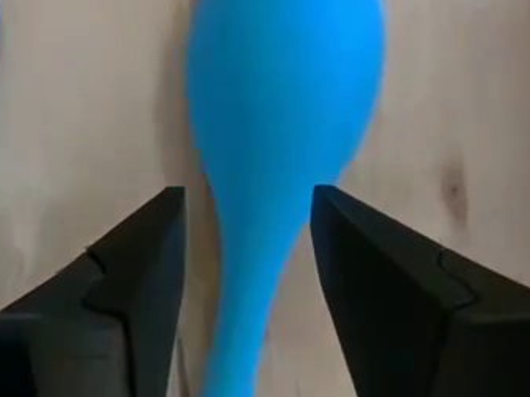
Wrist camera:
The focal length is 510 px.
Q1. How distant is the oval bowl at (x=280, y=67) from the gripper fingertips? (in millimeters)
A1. About 42 mm

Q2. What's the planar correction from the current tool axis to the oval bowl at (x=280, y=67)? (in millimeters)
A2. Right: 7 mm; up: 24 mm

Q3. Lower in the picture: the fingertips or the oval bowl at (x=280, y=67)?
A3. The fingertips

